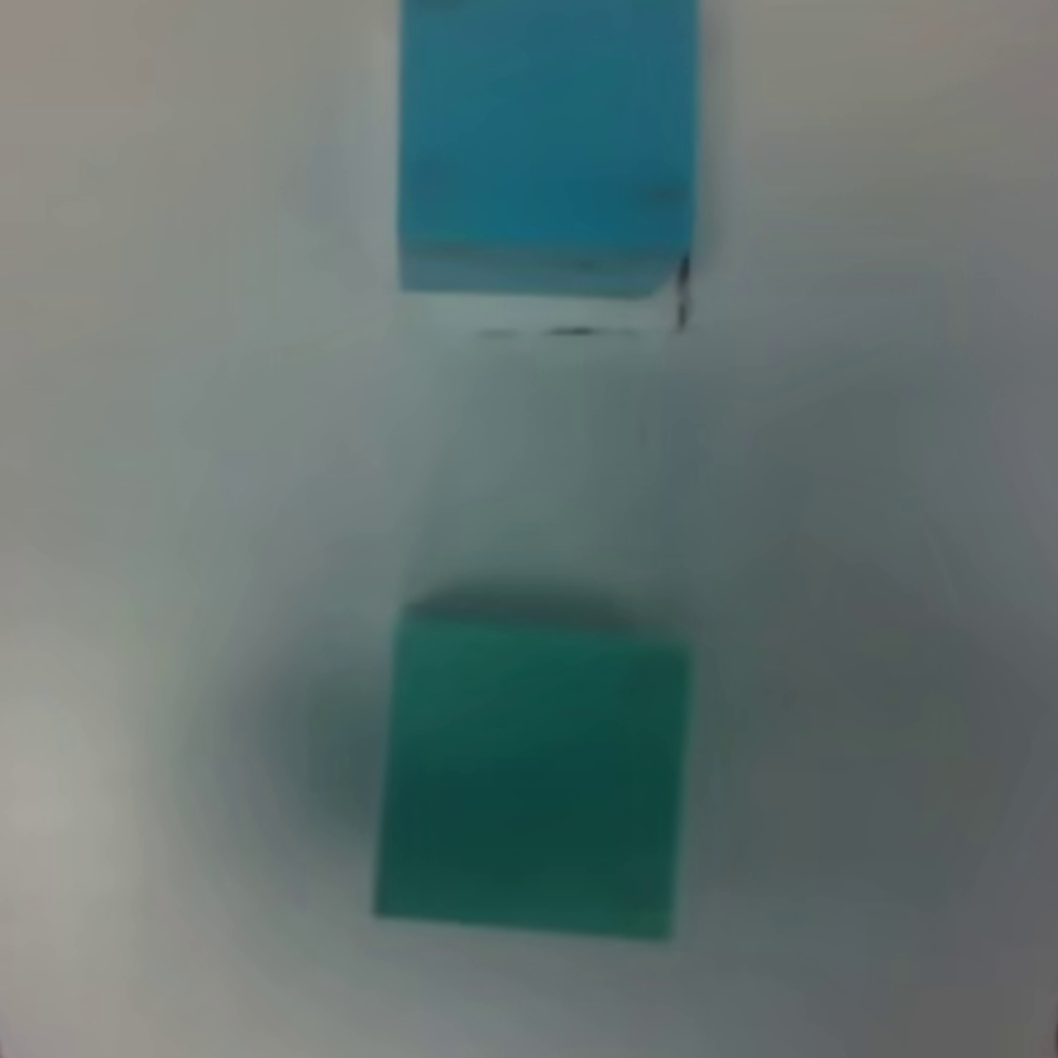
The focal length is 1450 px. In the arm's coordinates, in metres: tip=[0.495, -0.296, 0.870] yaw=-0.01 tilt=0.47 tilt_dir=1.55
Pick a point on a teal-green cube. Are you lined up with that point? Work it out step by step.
Teal-green cube: at (532, 776)
Where the gripper would land: (460, 829)
Offset right in the image ≈ 0.010 m
Offset up in the image ≈ 0.007 m
Image right, in the arm's axes = (cos(yaw), sin(yaw)) = (cos(-0.01), sin(-0.01)) = (1.000, -0.010)
Image up, in the arm's axes = (-sin(yaw), cos(yaw)) = (0.010, 1.000)
Move = offset right × image right + offset up × image up = 0.010 × (1.000, -0.010) + 0.007 × (0.010, 1.000) = (0.010, 0.007) m
Goal = tip + move = (0.495, -0.296) + (0.010, 0.007) = (0.505, -0.289) m
Length of the move = √(0.010² + 0.007²) = 0.012 m
Lined up (within 0.02 m)? 0.012 < 0.02, so yes
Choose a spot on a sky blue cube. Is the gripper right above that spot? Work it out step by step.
Sky blue cube: at (549, 135)
Where the gripper would land: (460, 829)
Offset right in the image ≈ 0.012 m
Offset up in the image ≈ 0.093 m
Image right, in the arm's axes = (cos(yaw), sin(yaw)) = (cos(-0.01), sin(-0.01)) = (1.000, -0.010)
Image up, in the arm's axes = (-sin(yaw), cos(yaw)) = (0.010, 1.000)
Move = offset right × image right + offset up × image up = 0.012 × (1.000, -0.010) + 0.093 × (0.010, 1.000) = (0.013, 0.093) m
Goal = tip + move = (0.495, -0.296) + (0.013, 0.093) = (0.508, -0.203) m
Length of the move = √(0.013² + 0.093²) = 0.094 m
Lined up (within 0.02 m)? 0.094 ≥ 0.02, so no
